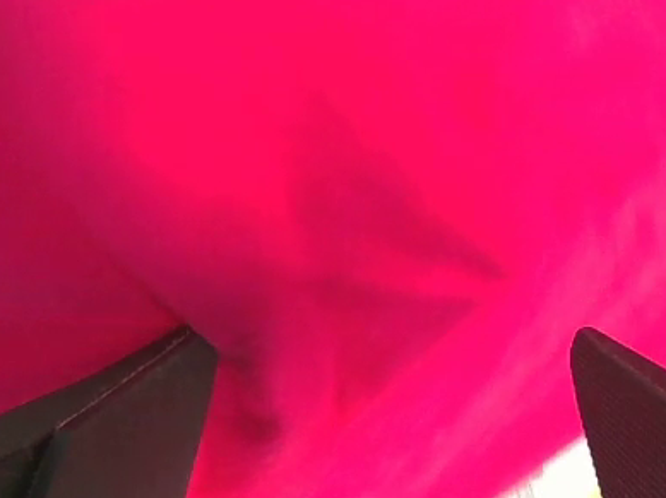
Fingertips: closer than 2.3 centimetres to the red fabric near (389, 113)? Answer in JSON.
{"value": false}
